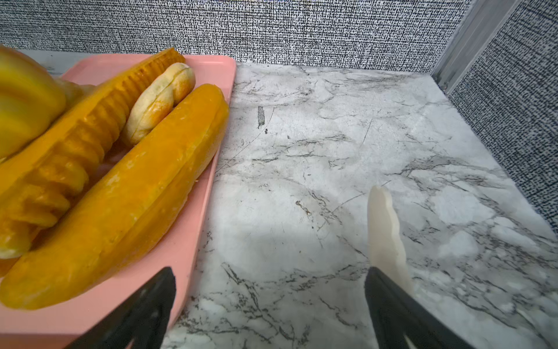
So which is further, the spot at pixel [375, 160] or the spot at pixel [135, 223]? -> The spot at pixel [375, 160].
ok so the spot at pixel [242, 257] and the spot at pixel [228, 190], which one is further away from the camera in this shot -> The spot at pixel [228, 190].
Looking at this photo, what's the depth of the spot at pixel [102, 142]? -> 15.1 centimeters.
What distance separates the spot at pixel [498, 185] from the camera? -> 21.1 centimeters.
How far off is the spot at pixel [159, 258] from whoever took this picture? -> 15.9 centimeters.
